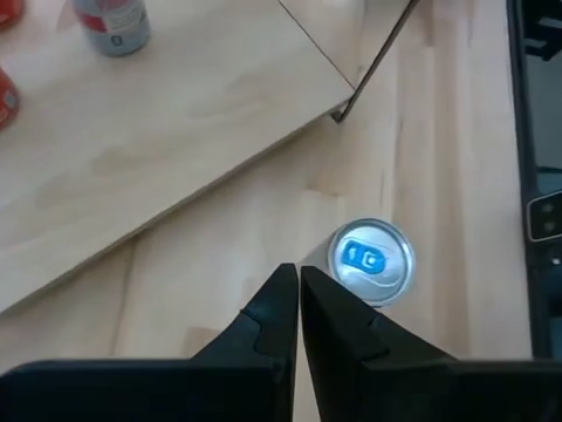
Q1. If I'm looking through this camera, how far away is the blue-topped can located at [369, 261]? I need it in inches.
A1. 8.7 inches

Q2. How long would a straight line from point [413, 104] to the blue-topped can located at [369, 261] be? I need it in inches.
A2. 10.5 inches

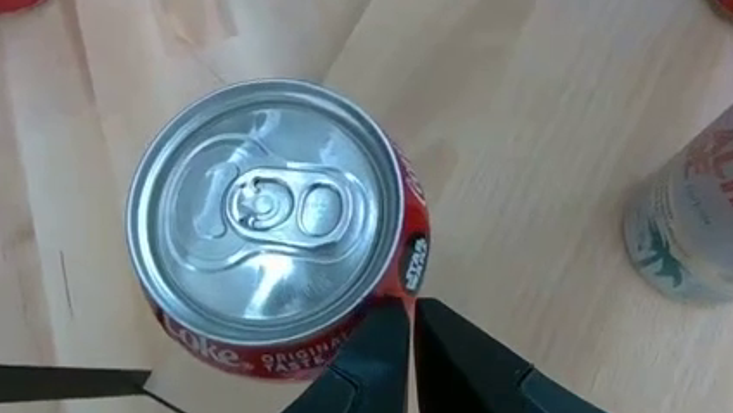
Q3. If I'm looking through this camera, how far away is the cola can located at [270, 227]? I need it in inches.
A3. 4.4 inches

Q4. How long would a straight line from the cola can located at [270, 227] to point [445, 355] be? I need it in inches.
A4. 1.8 inches

